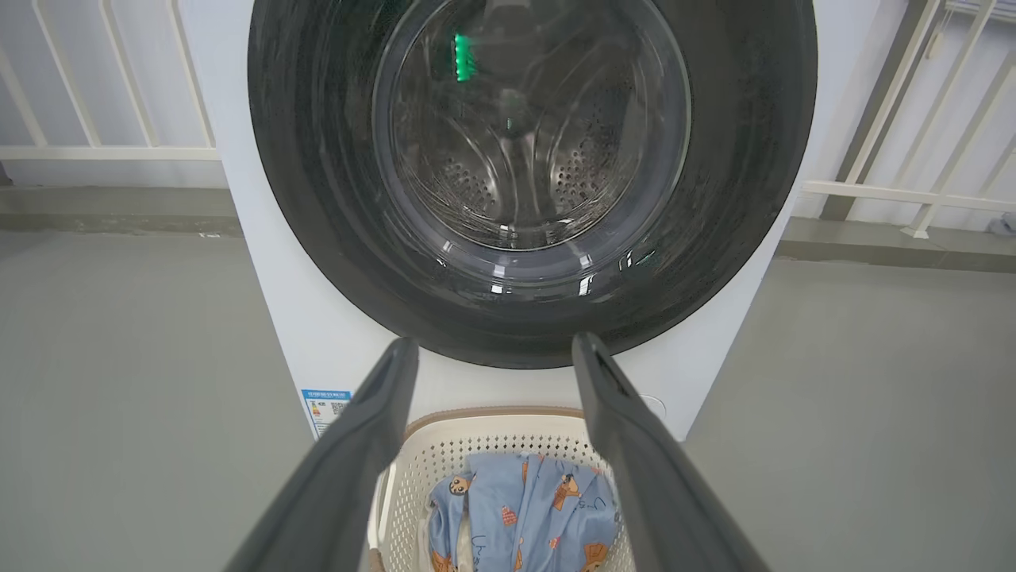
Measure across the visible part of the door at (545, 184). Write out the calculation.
Real size ~ 47.1 cm
Endpoints: (271, 184), (792, 184)
Size in pixels = 792 - 271 = 521 px
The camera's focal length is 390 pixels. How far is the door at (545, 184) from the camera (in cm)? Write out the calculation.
Depth = focal length * real size / size in pixels = 390 * 47.1 / 521 = 35.3 cm
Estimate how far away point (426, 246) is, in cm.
42.6
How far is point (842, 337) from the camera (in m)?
0.914
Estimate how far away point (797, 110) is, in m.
0.315
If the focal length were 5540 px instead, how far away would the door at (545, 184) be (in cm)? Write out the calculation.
Depth = focal length * real size / size in pixels = 5540 * 47.1 / 521 = 500.8 cm
